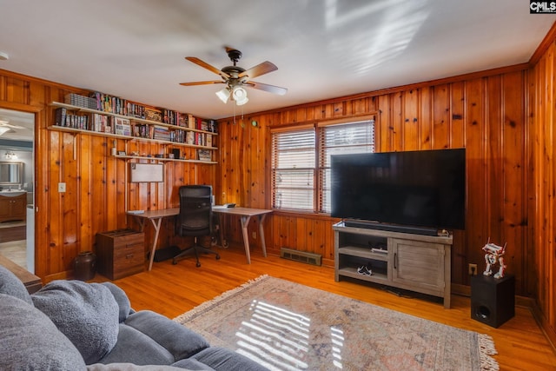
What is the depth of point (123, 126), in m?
3.699
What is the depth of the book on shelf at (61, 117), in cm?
316.5
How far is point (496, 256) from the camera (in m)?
2.465
